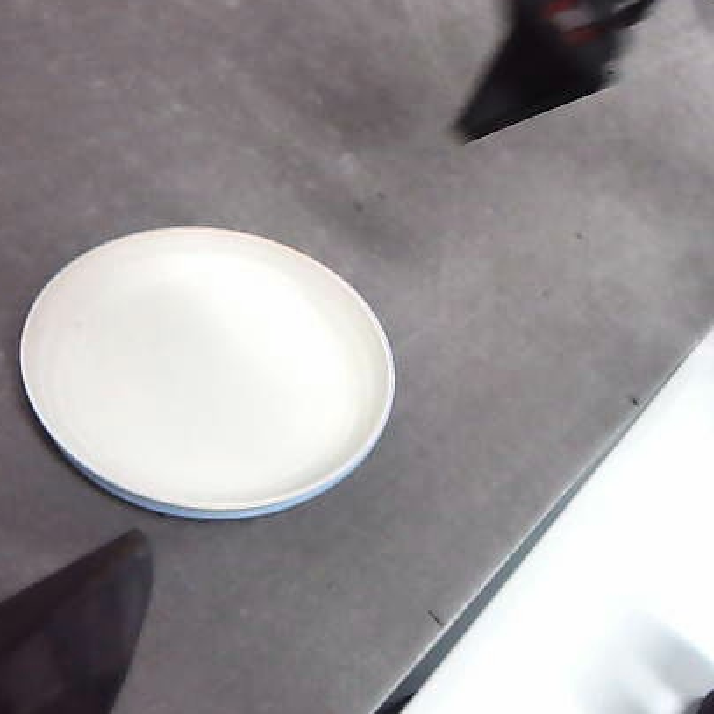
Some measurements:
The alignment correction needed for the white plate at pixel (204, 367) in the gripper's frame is 15.1 cm left and 10.5 cm down.
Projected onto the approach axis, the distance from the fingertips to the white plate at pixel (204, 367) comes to 34.8 cm.
